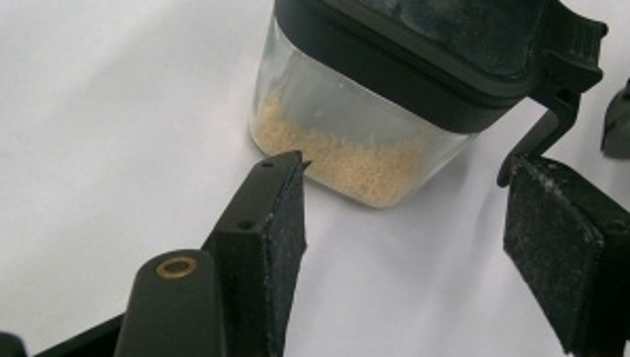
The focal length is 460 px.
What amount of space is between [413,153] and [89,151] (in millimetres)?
114

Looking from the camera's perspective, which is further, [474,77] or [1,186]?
[1,186]

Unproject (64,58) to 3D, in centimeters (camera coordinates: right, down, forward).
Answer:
(-9.4, -4.6, 18.3)

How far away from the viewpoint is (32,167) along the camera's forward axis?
16.4cm

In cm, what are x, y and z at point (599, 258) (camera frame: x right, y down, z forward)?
(4.5, 1.3, 6.8)

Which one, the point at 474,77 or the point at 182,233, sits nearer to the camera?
the point at 474,77

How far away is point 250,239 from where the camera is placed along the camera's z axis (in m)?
0.075

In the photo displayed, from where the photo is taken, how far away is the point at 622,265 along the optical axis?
0.068m

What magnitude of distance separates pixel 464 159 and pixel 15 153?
0.176m

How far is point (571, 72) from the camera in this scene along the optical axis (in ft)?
0.456

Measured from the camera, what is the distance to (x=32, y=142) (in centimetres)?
16.8

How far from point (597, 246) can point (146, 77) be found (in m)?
0.171

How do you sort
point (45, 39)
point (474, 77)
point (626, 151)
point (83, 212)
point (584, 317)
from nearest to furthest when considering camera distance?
point (584, 317) → point (474, 77) → point (626, 151) → point (83, 212) → point (45, 39)

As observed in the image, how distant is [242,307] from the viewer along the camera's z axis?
3.07 inches

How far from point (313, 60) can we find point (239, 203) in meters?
0.060

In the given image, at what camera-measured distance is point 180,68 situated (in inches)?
7.62

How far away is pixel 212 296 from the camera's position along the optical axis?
66 millimetres
